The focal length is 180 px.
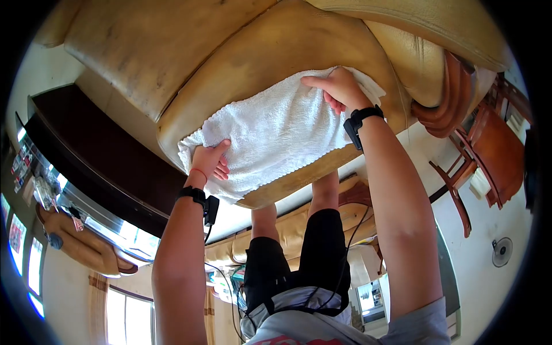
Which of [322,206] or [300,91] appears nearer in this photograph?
[300,91]

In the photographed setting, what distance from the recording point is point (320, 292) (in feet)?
1.43

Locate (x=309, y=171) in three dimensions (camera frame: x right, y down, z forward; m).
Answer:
(0.122, 0.005, 0.537)

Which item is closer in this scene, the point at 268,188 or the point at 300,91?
the point at 300,91

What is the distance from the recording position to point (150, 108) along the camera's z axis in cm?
42.1

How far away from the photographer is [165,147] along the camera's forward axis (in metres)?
0.43

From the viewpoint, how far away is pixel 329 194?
0.67m

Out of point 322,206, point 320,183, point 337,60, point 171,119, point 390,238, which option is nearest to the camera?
point 390,238

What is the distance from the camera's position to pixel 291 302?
42.6cm

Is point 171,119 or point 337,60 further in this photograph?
point 171,119

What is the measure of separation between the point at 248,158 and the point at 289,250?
1121 mm

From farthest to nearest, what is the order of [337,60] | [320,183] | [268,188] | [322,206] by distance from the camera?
[320,183] > [322,206] > [268,188] > [337,60]

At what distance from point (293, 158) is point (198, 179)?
9.92 inches

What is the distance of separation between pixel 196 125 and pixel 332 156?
15.12 inches

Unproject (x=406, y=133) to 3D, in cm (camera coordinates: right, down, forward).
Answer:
(105.0, -28.0, 102.8)

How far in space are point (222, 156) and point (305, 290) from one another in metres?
0.47

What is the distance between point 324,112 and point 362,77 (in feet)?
0.42

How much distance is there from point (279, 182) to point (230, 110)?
0.29m

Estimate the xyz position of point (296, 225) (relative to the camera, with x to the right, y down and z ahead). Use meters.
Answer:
(0.224, 0.456, 1.392)

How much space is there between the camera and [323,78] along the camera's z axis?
0.32 metres

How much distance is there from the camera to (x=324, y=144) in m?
0.45

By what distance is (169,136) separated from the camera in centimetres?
41.0

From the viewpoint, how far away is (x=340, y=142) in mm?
440
